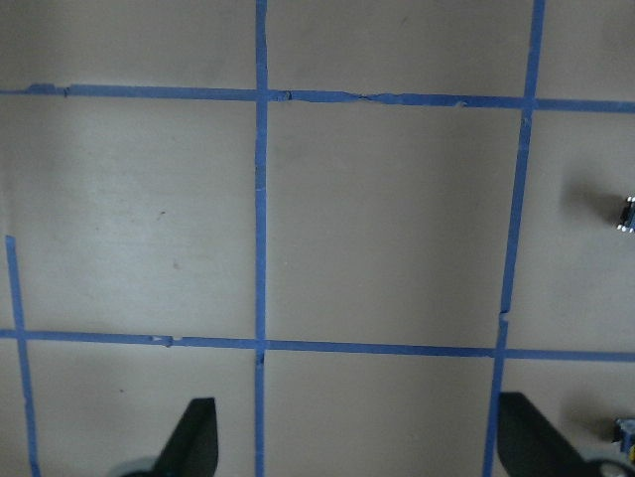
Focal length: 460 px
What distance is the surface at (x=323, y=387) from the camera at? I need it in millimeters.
473 mm.
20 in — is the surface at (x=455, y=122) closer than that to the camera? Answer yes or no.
Yes.
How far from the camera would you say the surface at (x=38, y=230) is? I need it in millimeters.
449 mm.
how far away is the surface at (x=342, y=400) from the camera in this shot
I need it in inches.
18.7 in.
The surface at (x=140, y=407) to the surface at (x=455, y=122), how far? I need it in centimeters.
42.5 cm.
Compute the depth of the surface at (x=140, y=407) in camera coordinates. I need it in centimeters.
48.5 cm.
